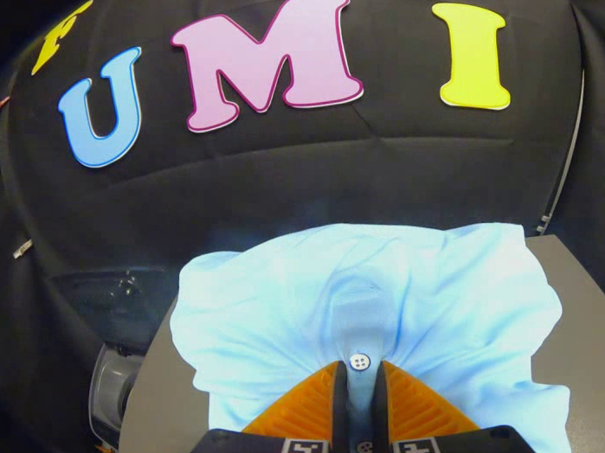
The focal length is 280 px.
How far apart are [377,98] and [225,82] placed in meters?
0.295

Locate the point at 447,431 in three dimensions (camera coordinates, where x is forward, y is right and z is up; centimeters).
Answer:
(6.1, 4.4, -7.9)

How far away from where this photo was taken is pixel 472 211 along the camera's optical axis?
0.581 metres

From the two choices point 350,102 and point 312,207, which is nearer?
point 350,102

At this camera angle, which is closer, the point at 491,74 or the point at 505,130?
the point at 491,74

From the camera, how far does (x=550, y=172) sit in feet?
1.589

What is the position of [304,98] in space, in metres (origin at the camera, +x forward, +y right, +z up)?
(0.485, -0.009, 0.274)

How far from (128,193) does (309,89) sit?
0.518m

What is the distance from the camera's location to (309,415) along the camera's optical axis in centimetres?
8.4

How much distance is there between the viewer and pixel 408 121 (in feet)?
1.589

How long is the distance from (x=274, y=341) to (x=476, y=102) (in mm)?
578

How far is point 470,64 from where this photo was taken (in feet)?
1.279

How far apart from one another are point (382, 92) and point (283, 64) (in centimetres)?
19.4

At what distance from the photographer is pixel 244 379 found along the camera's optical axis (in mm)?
142

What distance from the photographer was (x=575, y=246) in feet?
1.588

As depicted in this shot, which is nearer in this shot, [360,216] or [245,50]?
[245,50]

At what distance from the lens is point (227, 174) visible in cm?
58.8
